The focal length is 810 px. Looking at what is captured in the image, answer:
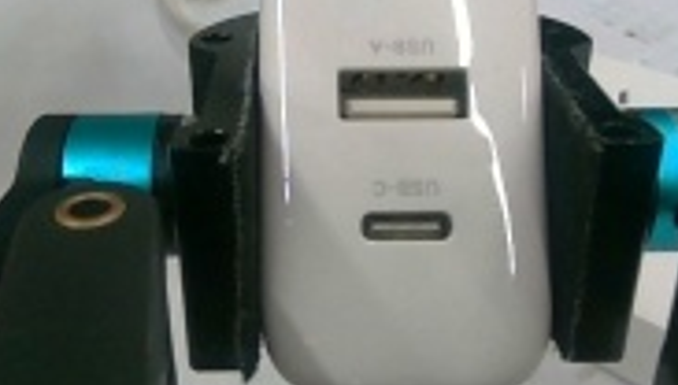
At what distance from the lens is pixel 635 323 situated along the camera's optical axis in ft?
0.641

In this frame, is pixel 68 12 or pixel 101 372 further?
pixel 68 12

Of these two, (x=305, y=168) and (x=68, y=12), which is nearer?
(x=305, y=168)

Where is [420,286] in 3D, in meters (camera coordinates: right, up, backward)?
(0.010, -0.011, -0.098)

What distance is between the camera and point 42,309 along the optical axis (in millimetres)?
64

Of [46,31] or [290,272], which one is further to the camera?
[46,31]

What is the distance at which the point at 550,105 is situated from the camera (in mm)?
99

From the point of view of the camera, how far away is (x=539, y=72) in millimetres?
99

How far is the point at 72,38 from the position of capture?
17.56 inches

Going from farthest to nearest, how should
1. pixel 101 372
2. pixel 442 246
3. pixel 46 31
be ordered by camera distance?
pixel 46 31, pixel 442 246, pixel 101 372

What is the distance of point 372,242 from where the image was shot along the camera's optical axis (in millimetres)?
98

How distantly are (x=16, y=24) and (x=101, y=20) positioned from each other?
2.61 inches

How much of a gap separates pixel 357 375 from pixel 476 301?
0.66 inches

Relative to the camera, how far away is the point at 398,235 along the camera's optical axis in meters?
0.098

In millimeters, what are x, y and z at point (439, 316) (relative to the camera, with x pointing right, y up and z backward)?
(12, -15, -98)

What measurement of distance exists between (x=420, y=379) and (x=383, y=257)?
0.015 meters

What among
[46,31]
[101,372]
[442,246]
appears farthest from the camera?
[46,31]

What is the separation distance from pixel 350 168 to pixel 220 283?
2.1cm

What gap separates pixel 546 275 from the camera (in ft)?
0.328

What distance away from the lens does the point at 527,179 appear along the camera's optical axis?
0.098m

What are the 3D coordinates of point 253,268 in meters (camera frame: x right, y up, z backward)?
(-0.010, -0.009, -0.096)
